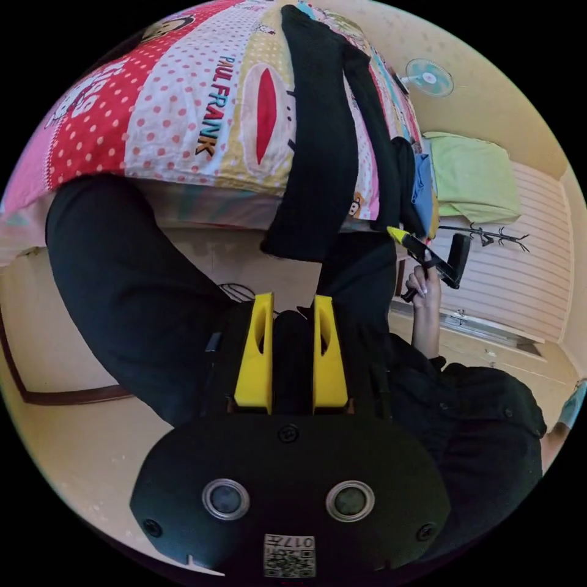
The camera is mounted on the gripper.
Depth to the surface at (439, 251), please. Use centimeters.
177.8

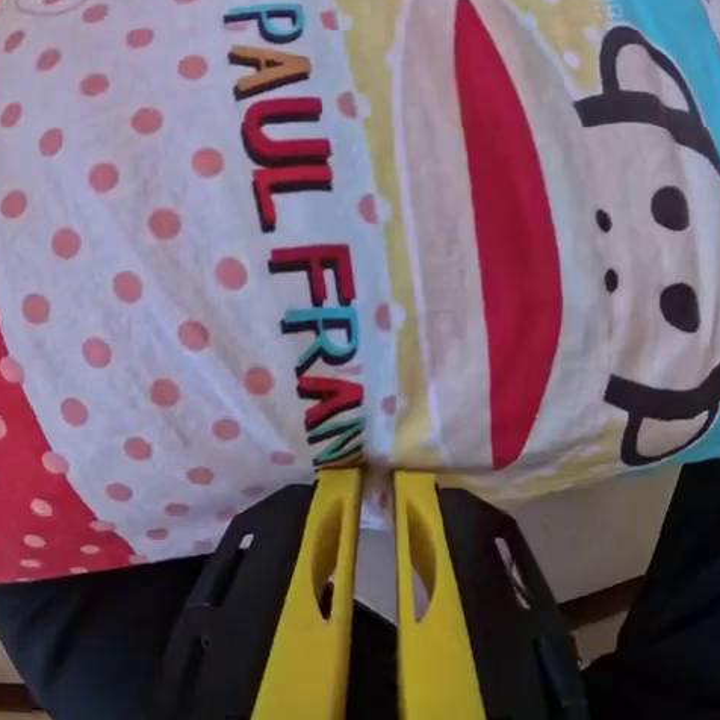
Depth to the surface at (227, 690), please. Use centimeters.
5.4

